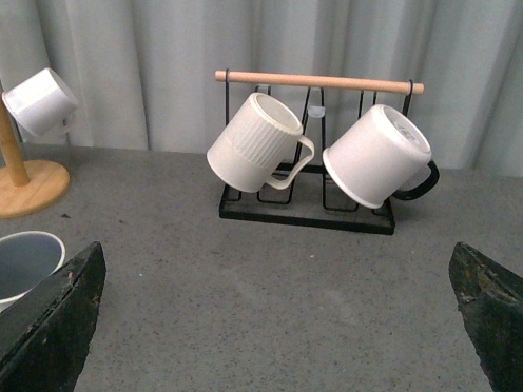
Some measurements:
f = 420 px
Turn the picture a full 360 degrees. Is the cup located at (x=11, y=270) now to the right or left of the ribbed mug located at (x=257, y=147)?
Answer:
left
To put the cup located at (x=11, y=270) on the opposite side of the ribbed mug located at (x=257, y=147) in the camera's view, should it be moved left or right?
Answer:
right
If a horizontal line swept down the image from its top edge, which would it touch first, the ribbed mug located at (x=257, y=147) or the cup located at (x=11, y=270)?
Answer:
the ribbed mug
